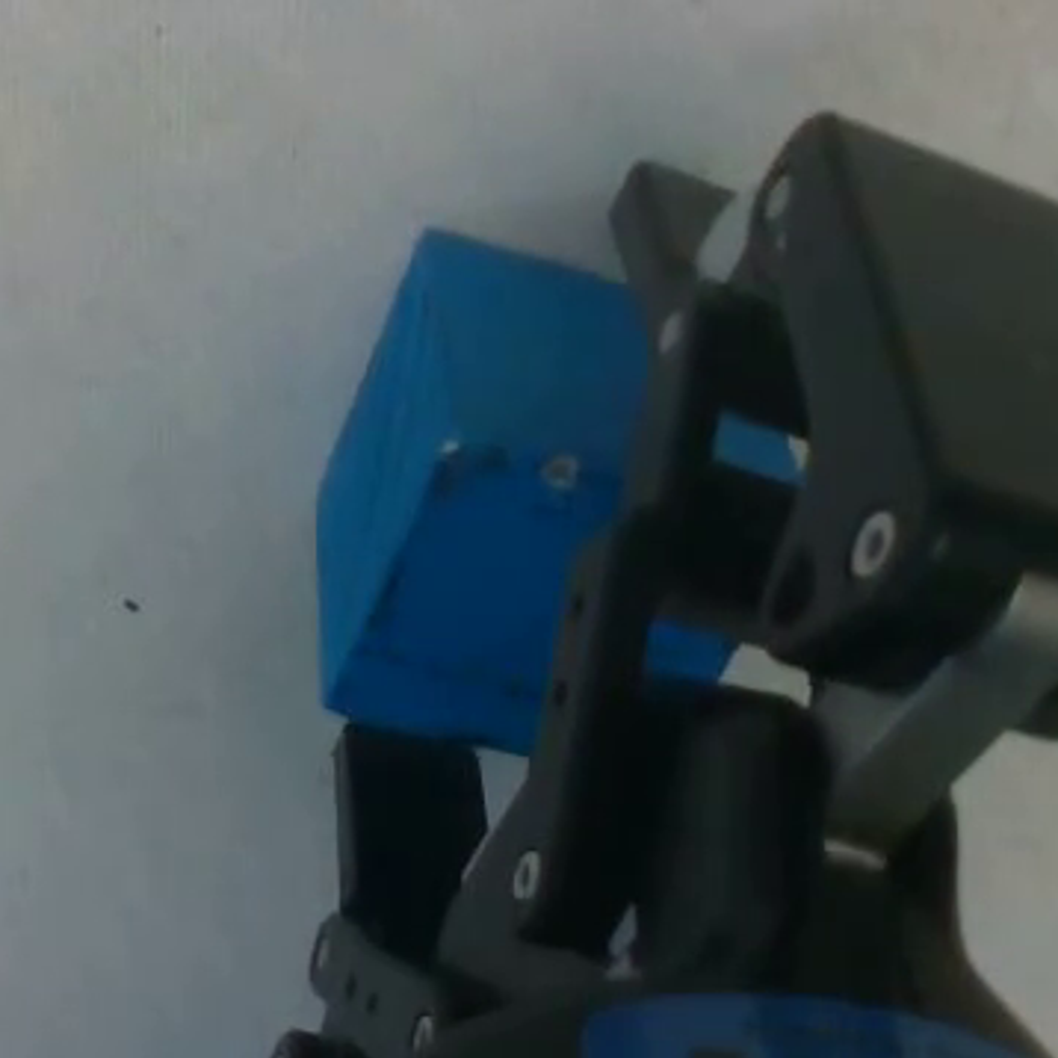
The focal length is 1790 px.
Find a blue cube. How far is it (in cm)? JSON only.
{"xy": [483, 450], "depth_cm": 21.4}
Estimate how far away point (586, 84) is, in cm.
23.4
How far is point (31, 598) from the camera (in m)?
0.293
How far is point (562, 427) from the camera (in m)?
0.221
